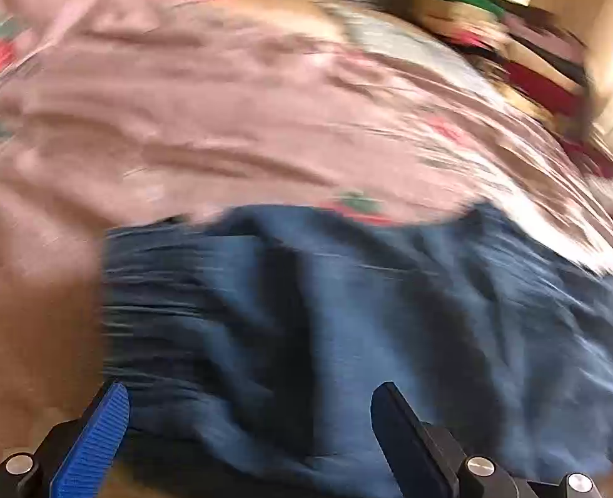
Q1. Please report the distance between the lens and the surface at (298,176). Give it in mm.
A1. The surface at (298,176) is at a depth of 278mm.

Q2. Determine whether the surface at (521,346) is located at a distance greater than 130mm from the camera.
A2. yes

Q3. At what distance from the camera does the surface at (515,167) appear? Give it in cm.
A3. Relative to the camera, the surface at (515,167) sits at a depth of 50.3cm.

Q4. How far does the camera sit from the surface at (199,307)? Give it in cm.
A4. The surface at (199,307) sits 13.0cm from the camera.

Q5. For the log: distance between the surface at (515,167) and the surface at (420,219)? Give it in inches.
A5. The segment joining the surface at (515,167) and the surface at (420,219) has a length of 12.6in.

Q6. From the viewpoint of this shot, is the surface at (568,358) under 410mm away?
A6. yes

